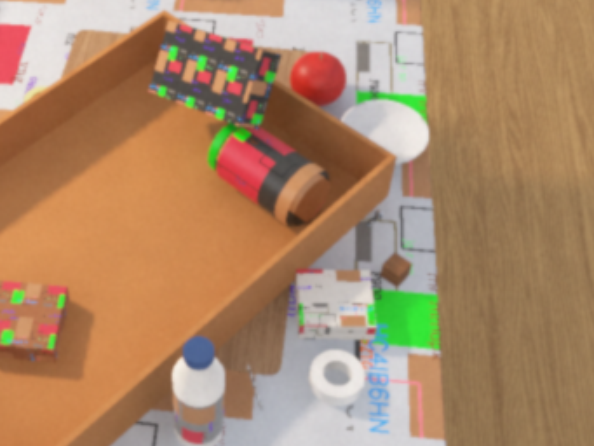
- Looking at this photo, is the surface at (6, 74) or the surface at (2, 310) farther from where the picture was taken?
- The surface at (6, 74).
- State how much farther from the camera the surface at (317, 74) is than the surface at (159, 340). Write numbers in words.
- Eight inches.
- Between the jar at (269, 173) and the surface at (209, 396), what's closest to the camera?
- The surface at (209, 396).
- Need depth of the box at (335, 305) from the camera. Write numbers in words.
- Forty-six inches.
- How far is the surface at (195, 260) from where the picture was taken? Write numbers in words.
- Forty-nine inches.
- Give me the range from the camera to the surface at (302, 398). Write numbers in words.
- Forty-five inches.
